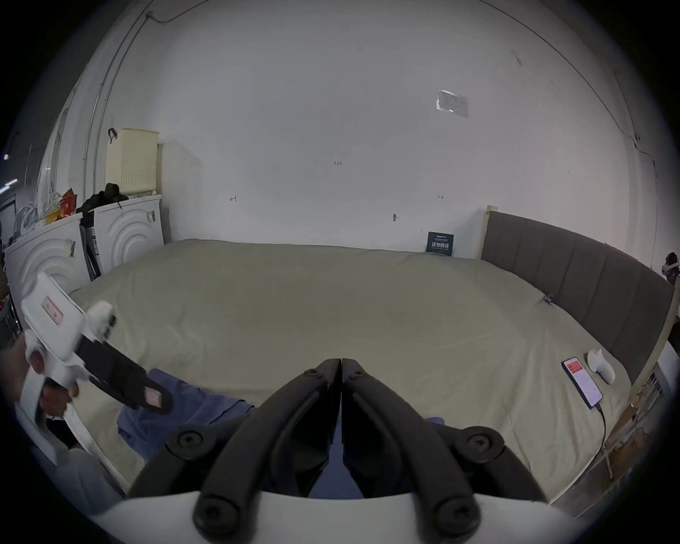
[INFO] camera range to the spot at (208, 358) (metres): 0.295
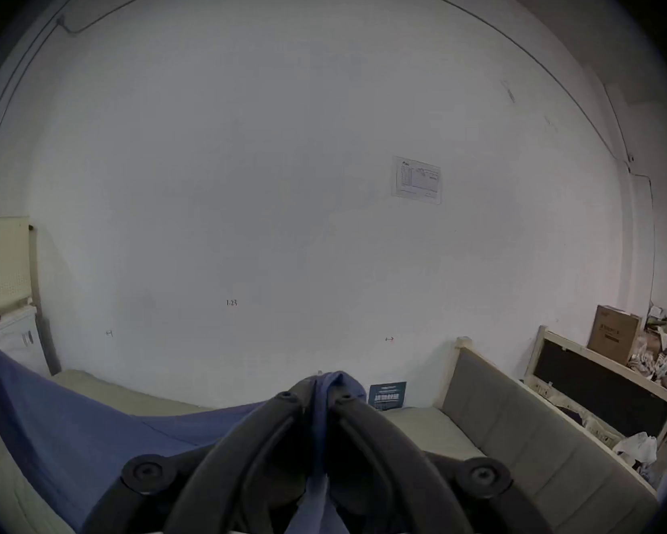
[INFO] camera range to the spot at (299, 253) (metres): 0.771
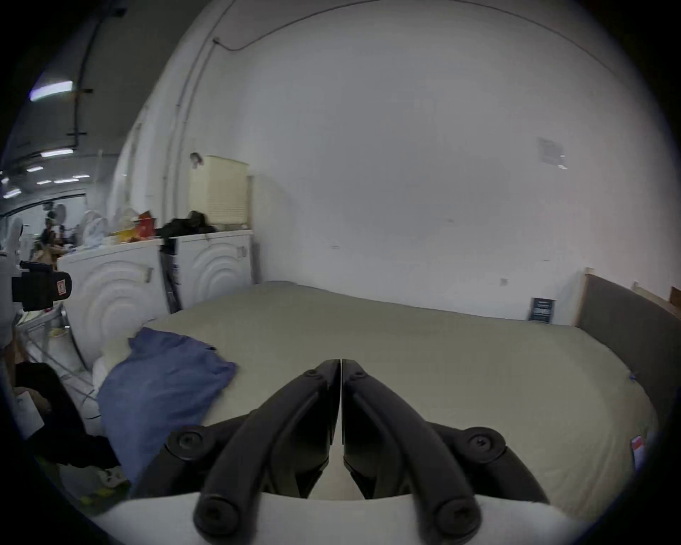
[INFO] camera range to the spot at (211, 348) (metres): 0.516
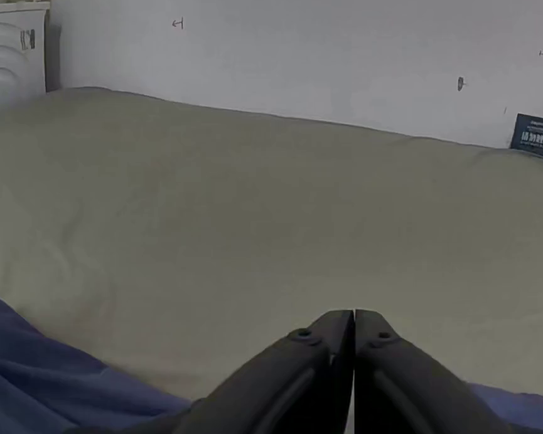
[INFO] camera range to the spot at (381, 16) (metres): 0.913
